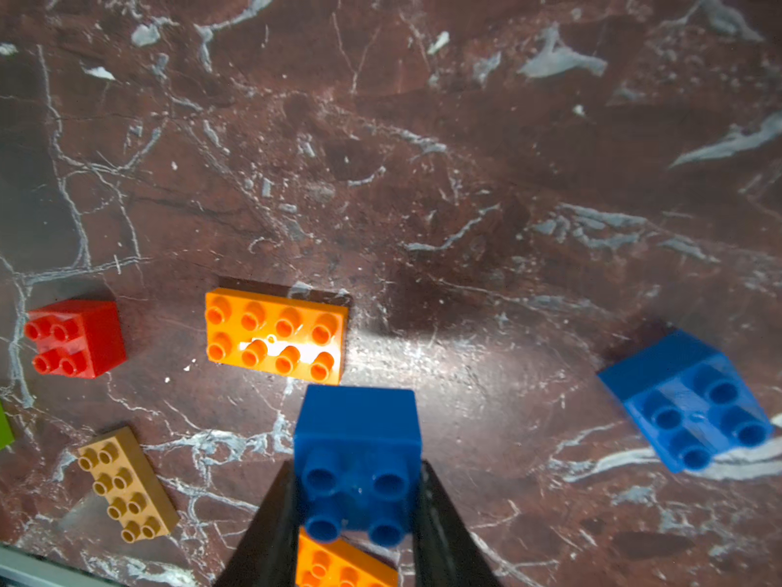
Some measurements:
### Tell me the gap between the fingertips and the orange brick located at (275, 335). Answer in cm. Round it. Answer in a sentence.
The orange brick located at (275, 335) sits 7 cm from the gripper's fingertips.

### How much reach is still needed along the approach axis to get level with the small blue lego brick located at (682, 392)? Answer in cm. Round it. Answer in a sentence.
The forward offset of the small blue lego brick located at (682, 392) from the gripper's fingertips along the tool axis is 2 cm.

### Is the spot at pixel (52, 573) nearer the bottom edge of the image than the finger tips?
Yes.

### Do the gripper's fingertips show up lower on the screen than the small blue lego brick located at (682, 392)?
Yes.

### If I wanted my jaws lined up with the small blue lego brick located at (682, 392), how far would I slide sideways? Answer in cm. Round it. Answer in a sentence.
The off-center distance of the small blue lego brick located at (682, 392) from the gripper centerline is 11 cm right.

